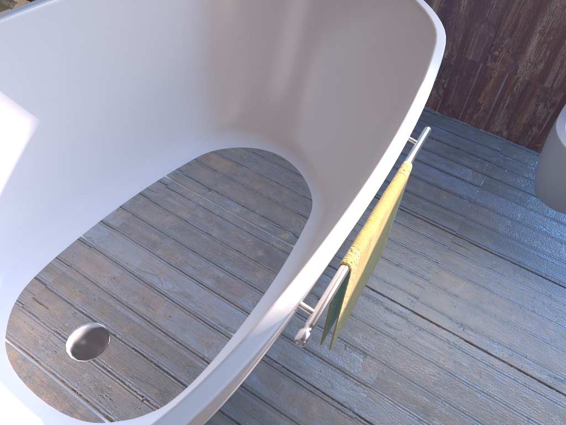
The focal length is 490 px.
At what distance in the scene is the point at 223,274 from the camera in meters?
1.62

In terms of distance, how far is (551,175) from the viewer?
5.58 ft

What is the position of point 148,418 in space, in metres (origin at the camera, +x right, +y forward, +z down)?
(-0.35, 1.29, 0.54)

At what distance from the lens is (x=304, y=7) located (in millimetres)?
1889

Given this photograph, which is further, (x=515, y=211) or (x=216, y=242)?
(x=515, y=211)

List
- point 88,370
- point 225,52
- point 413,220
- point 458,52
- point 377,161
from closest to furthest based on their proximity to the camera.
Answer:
point 377,161 < point 88,370 < point 413,220 < point 225,52 < point 458,52

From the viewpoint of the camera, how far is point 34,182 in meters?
1.57

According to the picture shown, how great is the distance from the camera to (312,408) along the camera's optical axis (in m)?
1.34

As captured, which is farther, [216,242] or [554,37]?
[554,37]

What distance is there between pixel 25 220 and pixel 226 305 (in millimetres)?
702

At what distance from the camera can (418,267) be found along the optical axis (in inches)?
66.3

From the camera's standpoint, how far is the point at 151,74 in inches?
70.8

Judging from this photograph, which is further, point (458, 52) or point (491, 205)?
point (458, 52)

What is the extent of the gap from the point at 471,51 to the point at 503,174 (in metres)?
0.53

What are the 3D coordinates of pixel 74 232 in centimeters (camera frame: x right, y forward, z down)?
(-72, 168, 7)

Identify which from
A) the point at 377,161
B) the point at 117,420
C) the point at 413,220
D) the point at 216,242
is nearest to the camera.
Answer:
the point at 377,161

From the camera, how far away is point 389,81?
1.68 m

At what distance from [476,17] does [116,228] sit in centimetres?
161

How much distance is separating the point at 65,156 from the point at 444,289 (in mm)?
1338

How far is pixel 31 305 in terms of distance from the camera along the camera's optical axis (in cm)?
150

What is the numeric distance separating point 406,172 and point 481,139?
119 centimetres

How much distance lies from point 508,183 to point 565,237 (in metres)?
0.31

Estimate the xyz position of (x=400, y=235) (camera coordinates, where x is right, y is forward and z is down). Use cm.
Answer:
(43, 178, 8)
